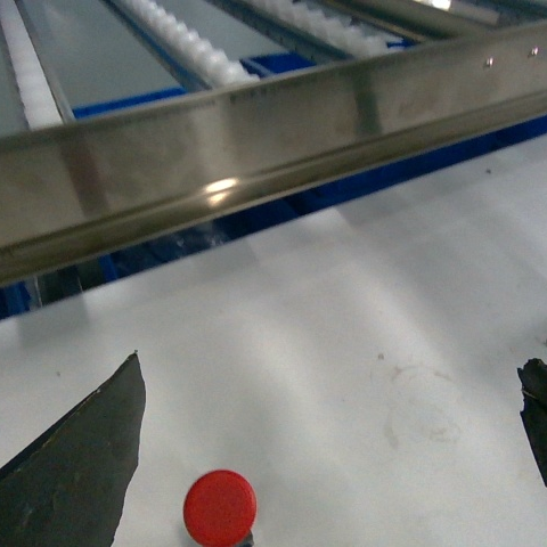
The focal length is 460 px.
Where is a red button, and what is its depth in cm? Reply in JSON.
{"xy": [220, 506], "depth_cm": 23.5}
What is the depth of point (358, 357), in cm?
38.1
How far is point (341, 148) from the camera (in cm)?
37.7
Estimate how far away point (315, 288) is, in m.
0.42
